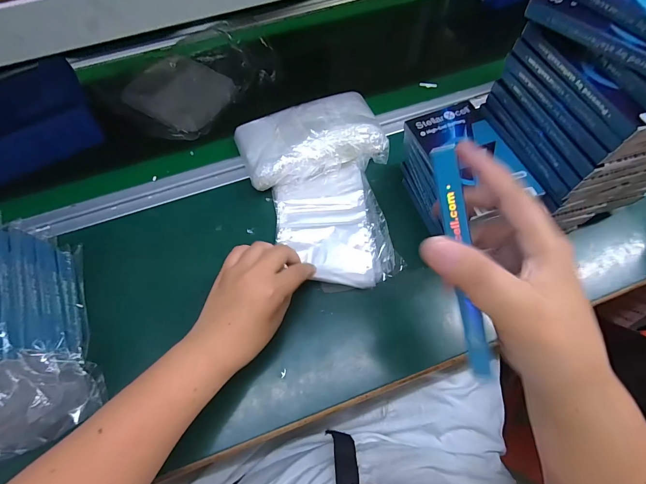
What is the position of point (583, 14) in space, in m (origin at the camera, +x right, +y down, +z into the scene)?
(0.186, -0.162, 0.222)

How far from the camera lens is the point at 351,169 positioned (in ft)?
1.362

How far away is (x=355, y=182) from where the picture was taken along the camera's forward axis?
405 mm

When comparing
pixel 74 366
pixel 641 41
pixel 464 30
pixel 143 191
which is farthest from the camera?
pixel 464 30

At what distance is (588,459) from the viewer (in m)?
0.189

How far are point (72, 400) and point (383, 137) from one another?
0.429 metres

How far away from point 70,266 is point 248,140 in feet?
0.831

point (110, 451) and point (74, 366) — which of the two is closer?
point (110, 451)

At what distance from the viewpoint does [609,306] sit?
661 mm

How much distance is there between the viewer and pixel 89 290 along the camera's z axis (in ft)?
1.129

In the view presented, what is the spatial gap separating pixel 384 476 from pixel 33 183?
0.593 metres

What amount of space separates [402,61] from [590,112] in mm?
667

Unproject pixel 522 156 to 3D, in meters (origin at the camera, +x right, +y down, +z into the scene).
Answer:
(0.192, -0.083, 0.300)

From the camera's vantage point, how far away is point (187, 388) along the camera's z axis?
242 mm

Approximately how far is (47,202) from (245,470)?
43.3 centimetres

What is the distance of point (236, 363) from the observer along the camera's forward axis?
26.4 centimetres

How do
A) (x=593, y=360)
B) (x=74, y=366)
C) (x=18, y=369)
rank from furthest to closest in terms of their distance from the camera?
(x=74, y=366) → (x=18, y=369) → (x=593, y=360)

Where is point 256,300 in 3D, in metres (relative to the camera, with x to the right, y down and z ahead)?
(-0.056, 0.049, 0.261)

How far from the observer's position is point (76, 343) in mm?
306

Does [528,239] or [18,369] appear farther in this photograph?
[18,369]

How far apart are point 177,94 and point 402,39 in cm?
56.7

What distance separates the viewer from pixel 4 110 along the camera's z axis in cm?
40.7
